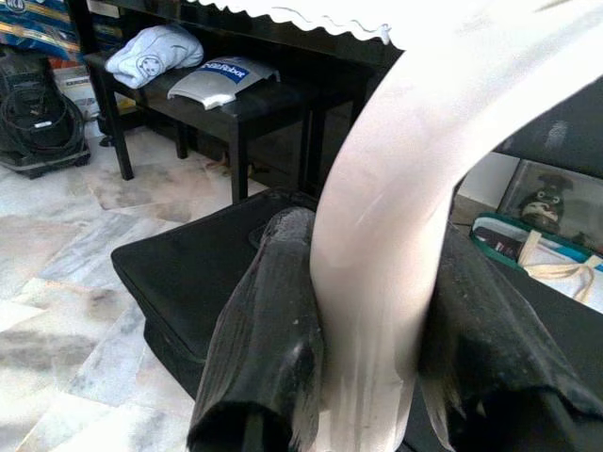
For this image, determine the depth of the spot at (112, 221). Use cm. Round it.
About 118 cm
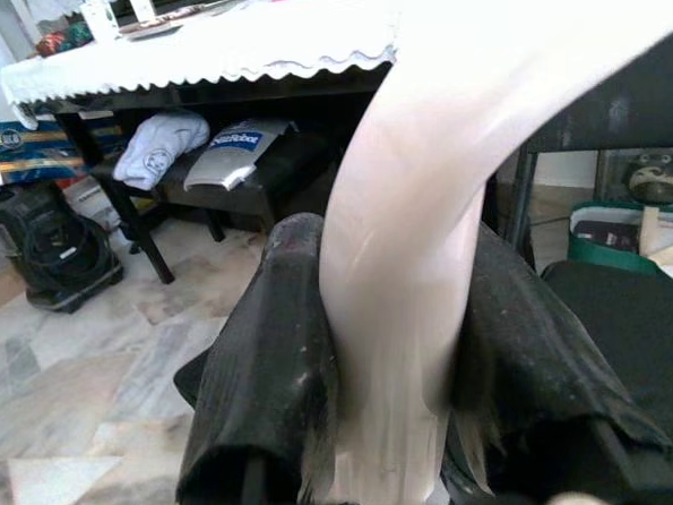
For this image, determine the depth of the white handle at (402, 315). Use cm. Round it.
About 6 cm
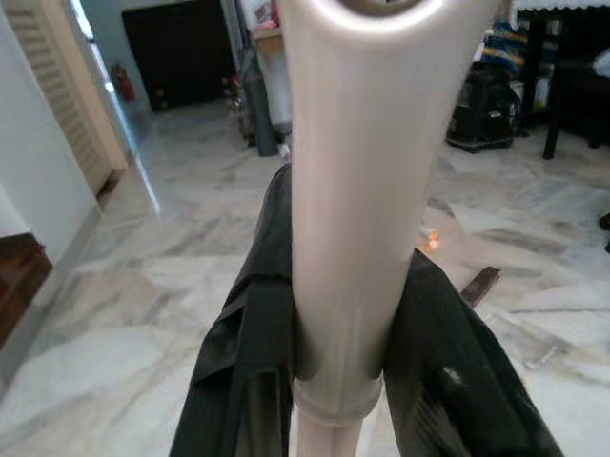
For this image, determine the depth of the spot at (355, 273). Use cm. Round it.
About 6 cm
